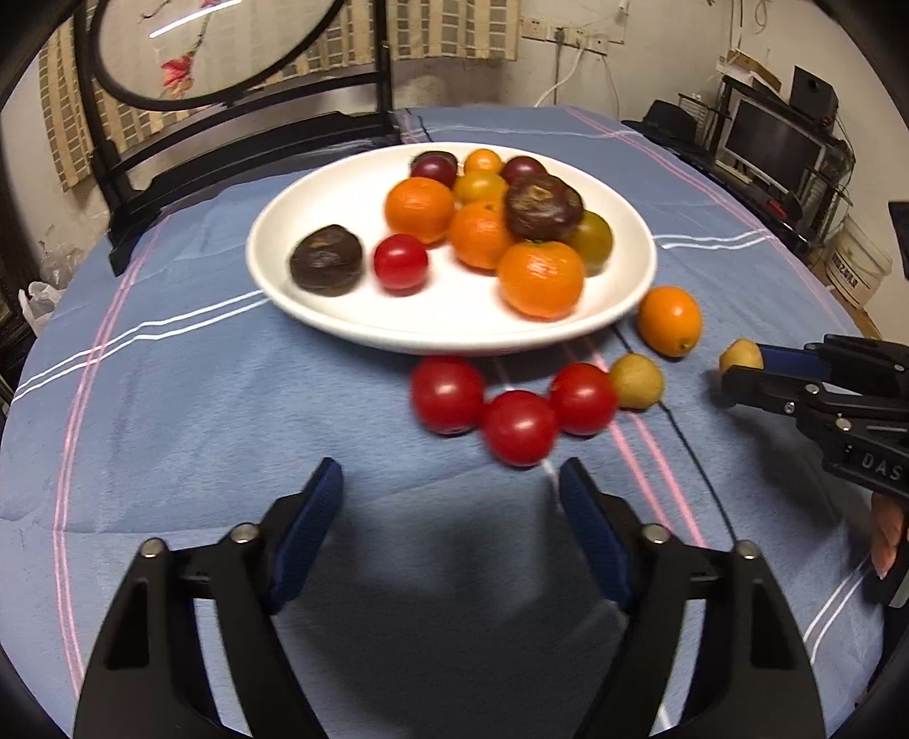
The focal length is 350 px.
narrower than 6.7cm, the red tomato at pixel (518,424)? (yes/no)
Yes.

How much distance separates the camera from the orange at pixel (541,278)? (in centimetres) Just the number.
15.0

